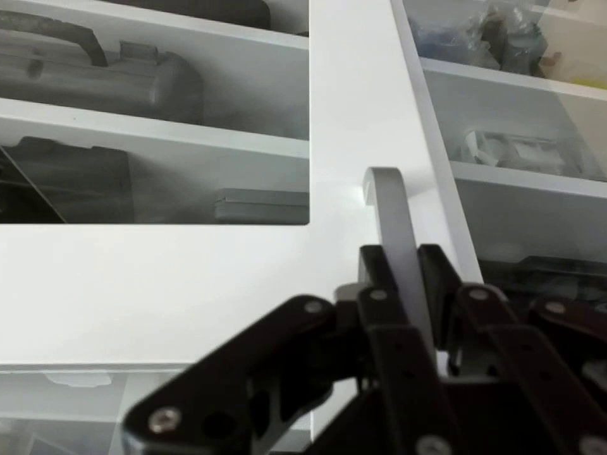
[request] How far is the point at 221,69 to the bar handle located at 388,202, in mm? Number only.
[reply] 475
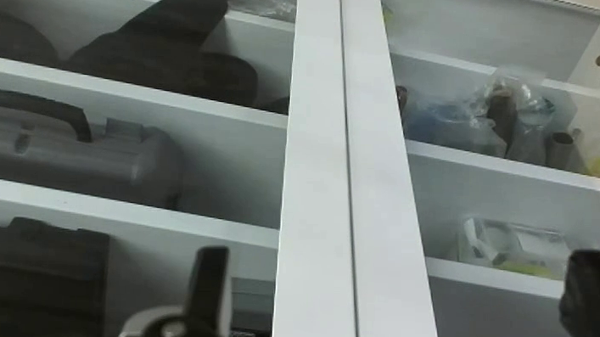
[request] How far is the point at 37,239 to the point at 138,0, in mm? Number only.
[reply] 496
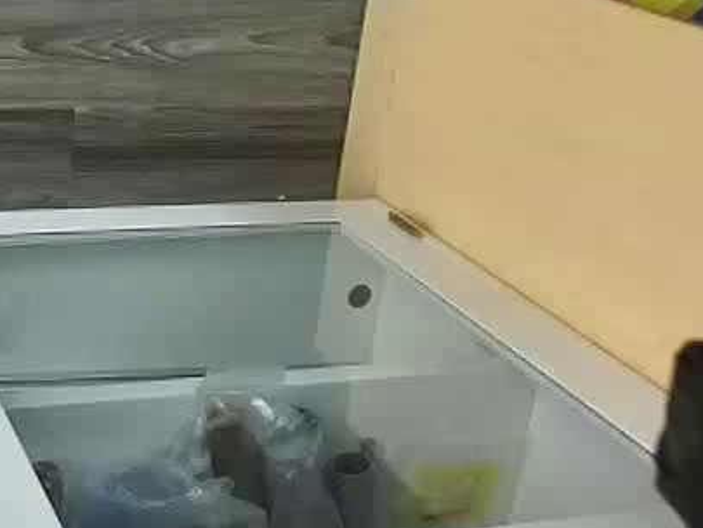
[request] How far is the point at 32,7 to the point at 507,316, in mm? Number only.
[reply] 583
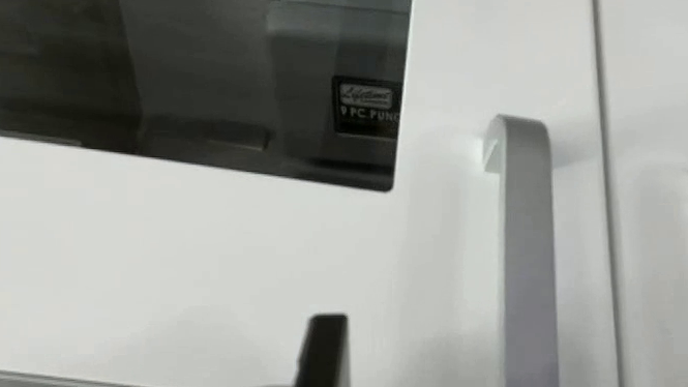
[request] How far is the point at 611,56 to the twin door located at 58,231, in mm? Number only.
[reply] 182
